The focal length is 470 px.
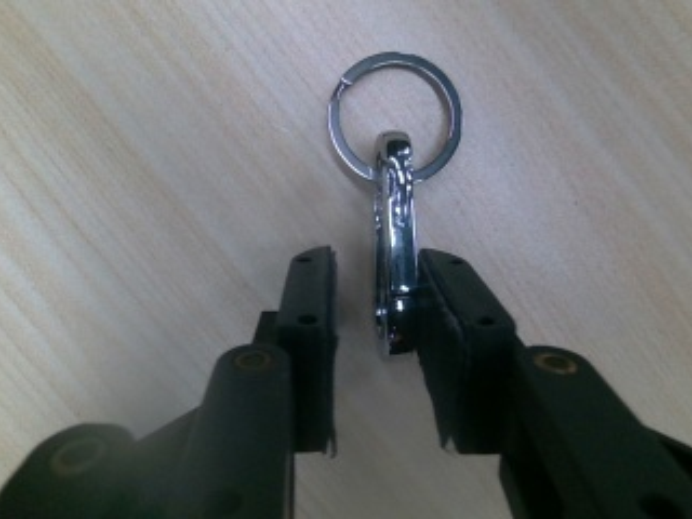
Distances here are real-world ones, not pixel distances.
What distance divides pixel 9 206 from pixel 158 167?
36mm

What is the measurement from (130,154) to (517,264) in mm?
95

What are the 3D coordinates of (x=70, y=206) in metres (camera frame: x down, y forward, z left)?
(-0.012, 0.107, 0.065)

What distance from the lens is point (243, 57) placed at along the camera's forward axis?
4.12 inches

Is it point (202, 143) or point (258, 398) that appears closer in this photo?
point (258, 398)

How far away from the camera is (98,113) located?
0.344 feet

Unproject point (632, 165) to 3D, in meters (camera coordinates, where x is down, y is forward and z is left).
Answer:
(-0.022, 0.112, -0.068)

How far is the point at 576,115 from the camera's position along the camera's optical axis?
110 mm

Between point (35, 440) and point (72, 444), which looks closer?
point (72, 444)

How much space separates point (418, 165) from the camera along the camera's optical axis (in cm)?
11.0

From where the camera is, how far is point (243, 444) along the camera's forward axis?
0.181 feet

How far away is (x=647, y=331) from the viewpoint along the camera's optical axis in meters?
0.119

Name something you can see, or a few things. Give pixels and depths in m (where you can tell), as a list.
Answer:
- chrome snap hook (394, 254): 0.089 m
- wooden table (72, 163): 0.106 m
- split ring (394, 117)

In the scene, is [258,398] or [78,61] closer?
[258,398]

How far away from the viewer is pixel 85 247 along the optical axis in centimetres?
10.9

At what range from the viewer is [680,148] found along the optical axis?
11.2 centimetres

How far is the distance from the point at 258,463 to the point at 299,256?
0.061 metres

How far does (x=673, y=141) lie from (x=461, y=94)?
0.052 meters
